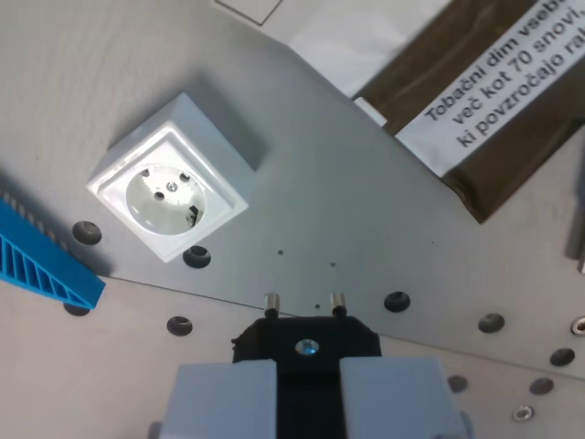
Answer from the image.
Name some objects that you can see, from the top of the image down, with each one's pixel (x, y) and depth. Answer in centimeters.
1. brown tobacco pouch: [454, 40], 29.4 cm
2. white power socket: [175, 179], 30.2 cm
3. blue plastic part: [29, 261], 33.3 cm

